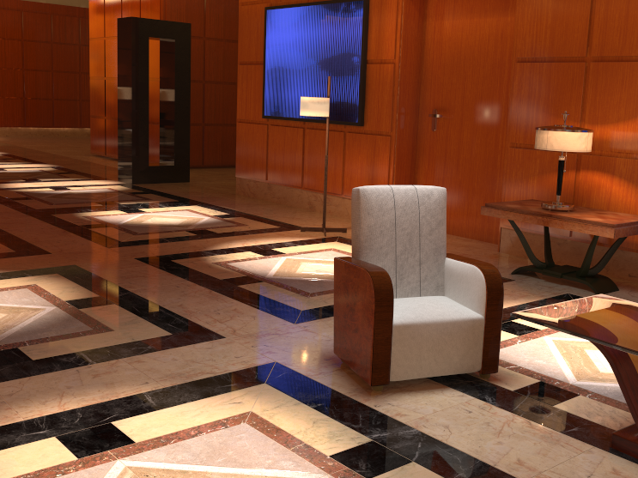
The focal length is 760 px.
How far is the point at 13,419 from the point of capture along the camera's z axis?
3.36 m

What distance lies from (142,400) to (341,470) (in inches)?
43.8

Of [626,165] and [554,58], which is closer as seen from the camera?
[626,165]

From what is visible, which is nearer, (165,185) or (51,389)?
(51,389)

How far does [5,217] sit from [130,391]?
17.8 feet

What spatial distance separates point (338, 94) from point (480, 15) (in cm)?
199

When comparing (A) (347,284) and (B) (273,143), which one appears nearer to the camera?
(A) (347,284)

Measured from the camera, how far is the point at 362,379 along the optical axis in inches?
154

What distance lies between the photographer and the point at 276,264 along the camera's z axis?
655 centimetres

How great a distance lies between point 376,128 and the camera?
8633mm

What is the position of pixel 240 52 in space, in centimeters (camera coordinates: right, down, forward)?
(-110, -261, 1067)

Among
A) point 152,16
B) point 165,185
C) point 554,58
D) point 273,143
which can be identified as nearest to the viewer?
point 554,58

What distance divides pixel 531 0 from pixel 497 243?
246cm

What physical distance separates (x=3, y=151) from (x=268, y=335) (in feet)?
45.9

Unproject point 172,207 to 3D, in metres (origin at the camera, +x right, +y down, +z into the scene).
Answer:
(-1.83, -0.40, 9.63)

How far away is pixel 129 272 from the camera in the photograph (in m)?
6.10

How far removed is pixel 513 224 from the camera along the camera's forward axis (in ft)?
20.8

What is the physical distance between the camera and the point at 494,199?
786 cm

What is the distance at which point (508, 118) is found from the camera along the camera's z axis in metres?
7.20

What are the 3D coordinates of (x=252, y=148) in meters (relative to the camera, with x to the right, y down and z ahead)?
(-0.91, -1.27, 10.62)

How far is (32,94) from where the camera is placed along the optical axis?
72.0 feet

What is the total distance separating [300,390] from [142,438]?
86 cm

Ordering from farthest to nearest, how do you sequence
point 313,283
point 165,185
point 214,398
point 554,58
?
1. point 165,185
2. point 554,58
3. point 313,283
4. point 214,398
